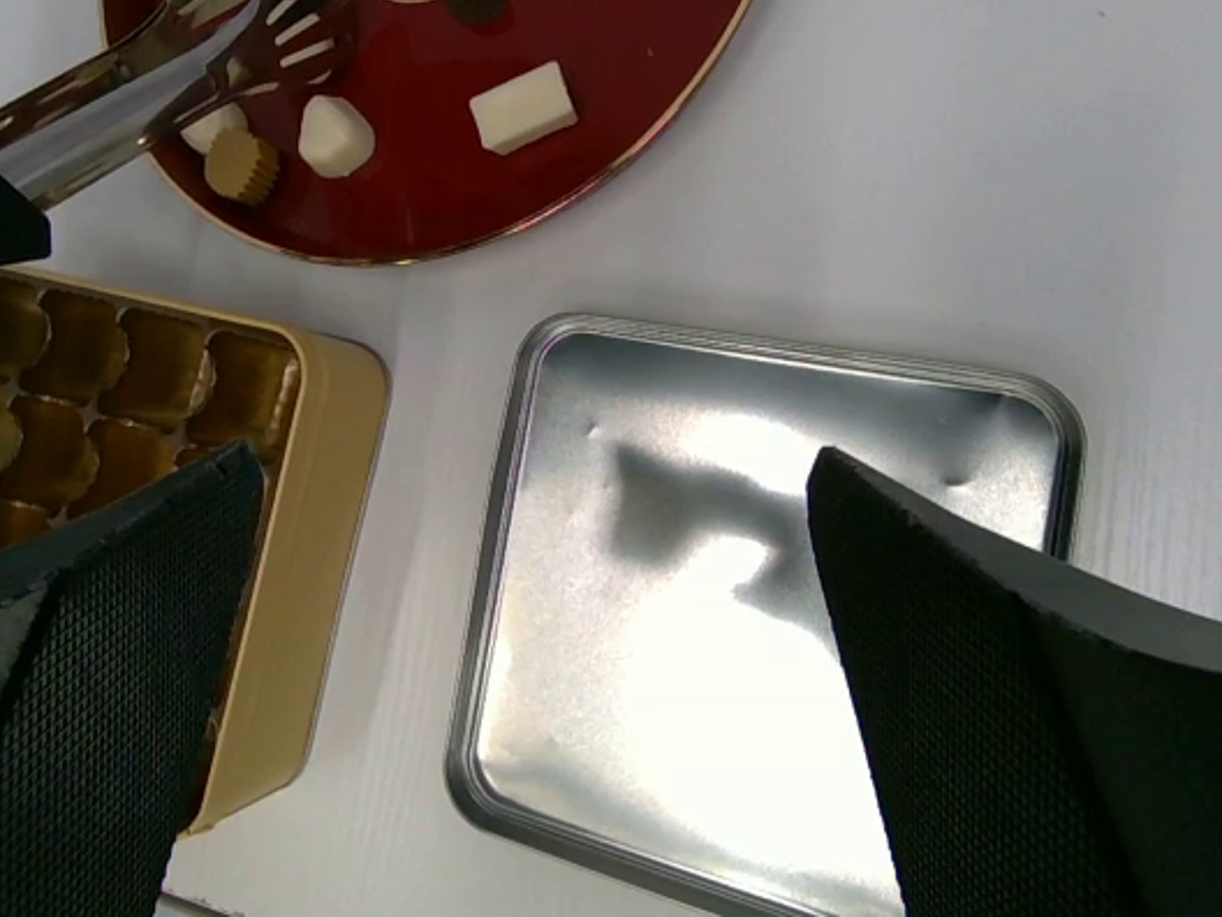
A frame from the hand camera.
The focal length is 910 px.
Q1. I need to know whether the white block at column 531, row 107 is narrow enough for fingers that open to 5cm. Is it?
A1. Yes.

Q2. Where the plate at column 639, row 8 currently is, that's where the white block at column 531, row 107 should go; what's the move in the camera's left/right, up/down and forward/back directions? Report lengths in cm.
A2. 4.1 to the right, 4.0 up, 0.7 forward

